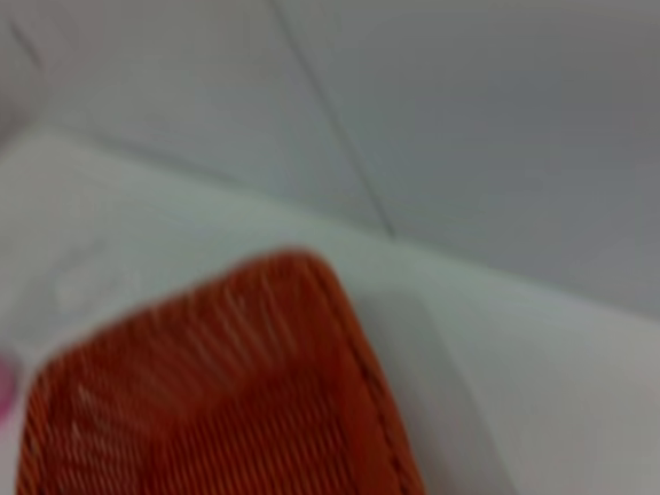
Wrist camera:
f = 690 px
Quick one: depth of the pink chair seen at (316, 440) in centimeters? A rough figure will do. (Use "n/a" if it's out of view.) n/a
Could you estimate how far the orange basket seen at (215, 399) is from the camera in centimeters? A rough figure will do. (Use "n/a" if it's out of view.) Depth: 51 centimeters.
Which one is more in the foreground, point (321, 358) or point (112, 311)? point (321, 358)
